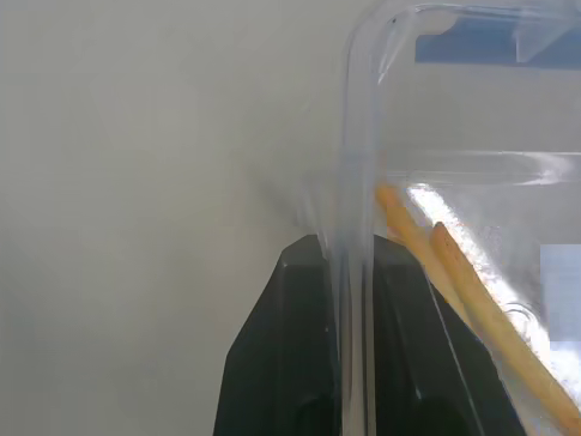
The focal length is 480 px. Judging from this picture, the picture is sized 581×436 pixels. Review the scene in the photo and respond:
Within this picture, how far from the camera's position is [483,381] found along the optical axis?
0.060 metres

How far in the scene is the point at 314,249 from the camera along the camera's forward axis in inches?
3.26

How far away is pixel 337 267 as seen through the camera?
81mm

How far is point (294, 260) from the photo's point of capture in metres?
0.079

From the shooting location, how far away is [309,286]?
0.235ft

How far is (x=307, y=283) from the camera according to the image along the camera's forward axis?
7.3 cm

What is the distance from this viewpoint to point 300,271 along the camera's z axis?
0.249 feet
